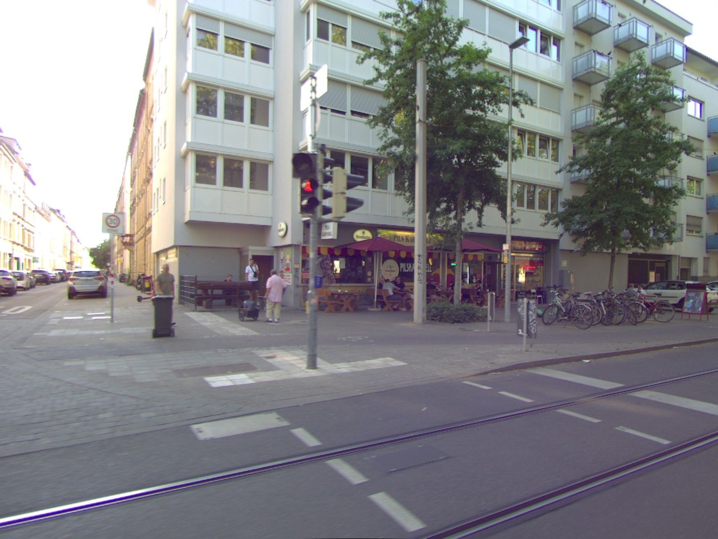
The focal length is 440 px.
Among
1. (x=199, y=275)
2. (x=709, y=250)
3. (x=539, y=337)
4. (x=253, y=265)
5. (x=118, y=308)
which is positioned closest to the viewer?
(x=539, y=337)

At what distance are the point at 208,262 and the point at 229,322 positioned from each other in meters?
7.81

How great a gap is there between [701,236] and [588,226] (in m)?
21.0

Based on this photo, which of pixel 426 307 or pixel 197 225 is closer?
pixel 426 307

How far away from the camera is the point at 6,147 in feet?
171

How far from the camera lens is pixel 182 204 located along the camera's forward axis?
18758 mm

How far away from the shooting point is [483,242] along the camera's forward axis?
23156 mm

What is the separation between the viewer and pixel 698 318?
16322 mm

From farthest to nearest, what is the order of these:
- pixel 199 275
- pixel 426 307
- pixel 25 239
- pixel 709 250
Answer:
pixel 25 239, pixel 709 250, pixel 199 275, pixel 426 307

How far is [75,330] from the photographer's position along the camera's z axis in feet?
34.5

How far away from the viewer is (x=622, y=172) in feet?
62.3

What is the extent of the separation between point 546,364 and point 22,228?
71523mm

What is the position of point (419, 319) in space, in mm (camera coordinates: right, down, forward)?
(1861, 1464, 13546)

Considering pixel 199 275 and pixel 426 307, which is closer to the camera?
pixel 426 307

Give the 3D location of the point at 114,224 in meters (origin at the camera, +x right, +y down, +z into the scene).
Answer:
(-7.26, -1.29, 13.13)

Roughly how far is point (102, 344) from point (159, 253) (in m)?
17.4

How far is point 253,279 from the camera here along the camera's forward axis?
1799 centimetres

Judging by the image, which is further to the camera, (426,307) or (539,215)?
(539,215)

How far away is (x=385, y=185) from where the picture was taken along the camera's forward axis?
18.8m

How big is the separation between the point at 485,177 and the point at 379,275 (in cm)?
610

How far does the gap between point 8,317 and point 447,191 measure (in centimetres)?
1476

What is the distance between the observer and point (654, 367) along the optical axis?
754 centimetres

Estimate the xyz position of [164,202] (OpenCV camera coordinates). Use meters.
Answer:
(-9.22, -3.04, 20.90)
